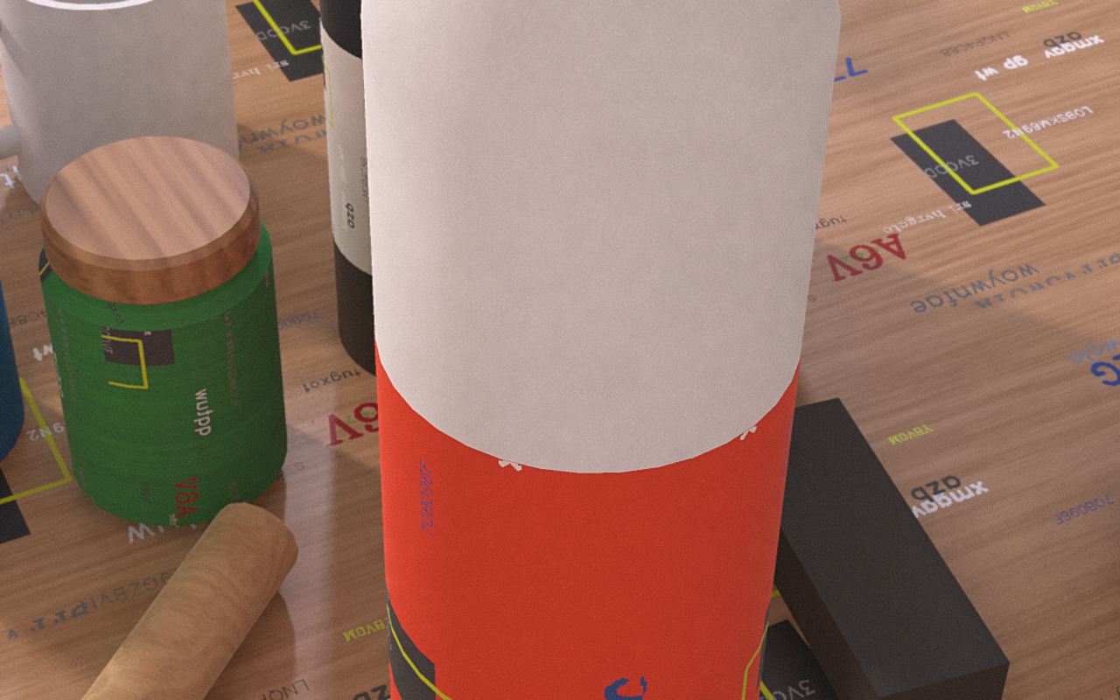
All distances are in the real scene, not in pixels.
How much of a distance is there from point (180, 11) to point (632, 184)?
34.1 cm

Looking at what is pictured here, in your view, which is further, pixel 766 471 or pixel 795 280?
pixel 766 471

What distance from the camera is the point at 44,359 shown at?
684 millimetres

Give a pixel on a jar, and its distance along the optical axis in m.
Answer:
[164,329], 0.577 m

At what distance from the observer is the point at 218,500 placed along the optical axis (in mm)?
623

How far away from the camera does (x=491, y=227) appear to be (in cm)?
39.7

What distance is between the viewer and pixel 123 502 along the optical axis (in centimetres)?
62.1

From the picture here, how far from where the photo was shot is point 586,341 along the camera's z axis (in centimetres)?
40.9

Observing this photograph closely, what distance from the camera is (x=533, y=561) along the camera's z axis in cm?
44.9

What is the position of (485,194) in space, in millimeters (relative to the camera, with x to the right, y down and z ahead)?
(-13, -27, 393)

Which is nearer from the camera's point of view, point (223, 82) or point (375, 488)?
point (375, 488)

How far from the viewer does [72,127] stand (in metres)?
0.707

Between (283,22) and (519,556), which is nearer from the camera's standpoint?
(519,556)

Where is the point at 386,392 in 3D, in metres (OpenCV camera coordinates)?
(-0.035, 0.009, 0.455)

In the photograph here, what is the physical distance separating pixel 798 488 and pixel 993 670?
0.077m

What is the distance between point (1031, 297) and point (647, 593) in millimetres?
299

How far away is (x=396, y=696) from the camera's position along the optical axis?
0.521 meters

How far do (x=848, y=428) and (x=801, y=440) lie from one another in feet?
0.048
